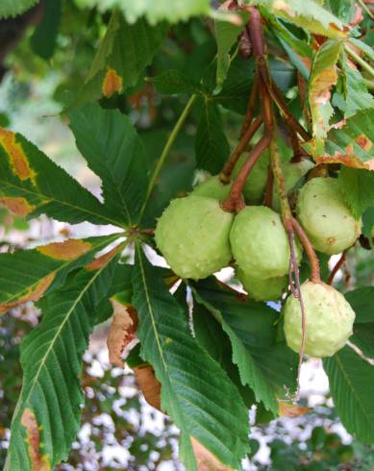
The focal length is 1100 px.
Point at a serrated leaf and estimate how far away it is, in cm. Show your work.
Location: (252, 342)
Edges: (211, 280), (284, 394)
Size in the image = √((284 − 211)² + (394 − 280)²) = 135 px
Physical size ≈ 8.9 cm
Depth = focal length × physical size ÷ size in the image = 1100 × 8.9 ÷ 135 = 72.5 cm
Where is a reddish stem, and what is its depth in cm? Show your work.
Location: (301, 302)
Edges: (291, 227), (297, 398)
Size in the image = √((297 − 291)² + (398 − 227)²) = 171 px
Physical size ≈ 10.1 cm
Depth = focal length × physical size ÷ size in the image = 1100 × 10.1 ÷ 171 = 65.0 cm
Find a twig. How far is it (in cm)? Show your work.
Location: (291, 251)
Edges: (274, 139), (299, 397)
Size in the image = √((299 − 274)² + (397 − 139)²) = 259 px
Physical size ≈ 15.5 cm
Depth = focal length × physical size ÷ size in the image = 1100 × 15.5 ÷ 259 = 65.8 cm
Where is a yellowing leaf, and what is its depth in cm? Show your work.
Location: (322, 90)
Edges: (315, 154), (328, 40)
Size in the image = √((328 − 315)² + (154 − 40)²) = 115 px
Physical size ≈ 6.5 cm
Depth = focal length × physical size ÷ size in the image = 1100 × 6.5 ÷ 115 = 62.2 cm
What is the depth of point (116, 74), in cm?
76.7
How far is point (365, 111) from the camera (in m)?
0.65
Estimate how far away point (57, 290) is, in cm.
72.6
